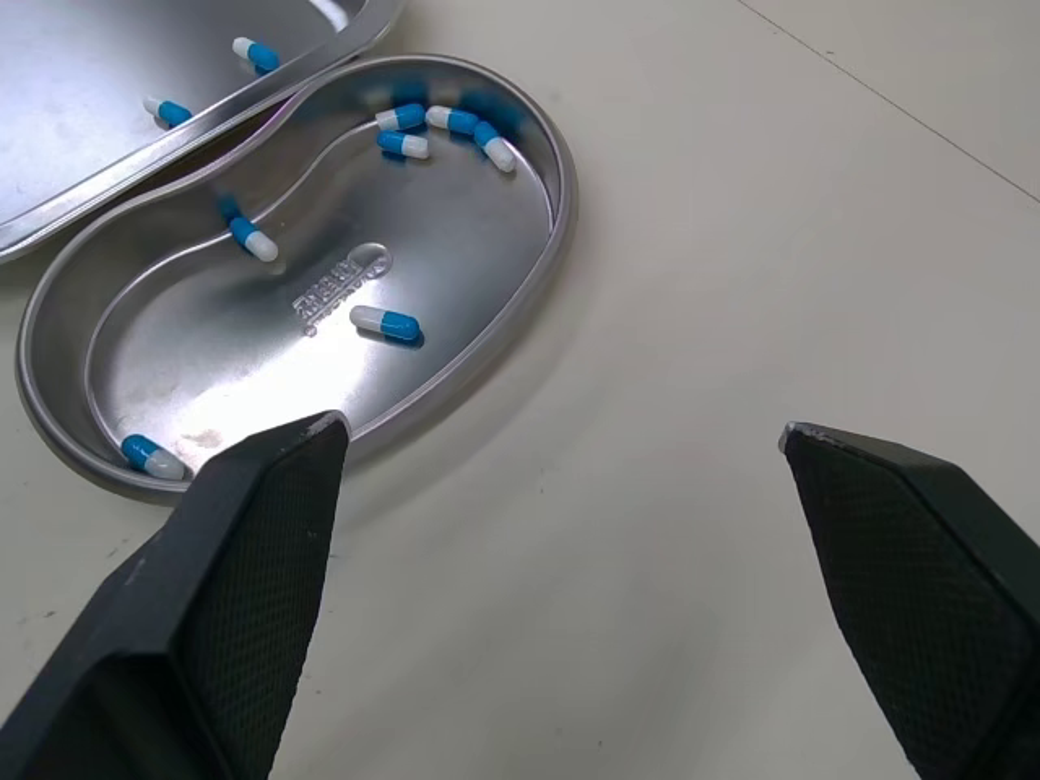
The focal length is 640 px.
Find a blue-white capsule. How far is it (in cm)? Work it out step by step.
Location: (377, 320)
Endpoints: (350, 312), (420, 333)
Size in the image = sqrt((420 - 350)^2 + (333 - 312)^2) = 73 px
Physical size: about 2.4 cm
Depth = focal length * physical size / size in the image = 640 * 2.4 / 73 = 21.0 cm
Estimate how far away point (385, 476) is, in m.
0.187
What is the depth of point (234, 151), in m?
0.200
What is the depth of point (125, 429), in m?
0.188
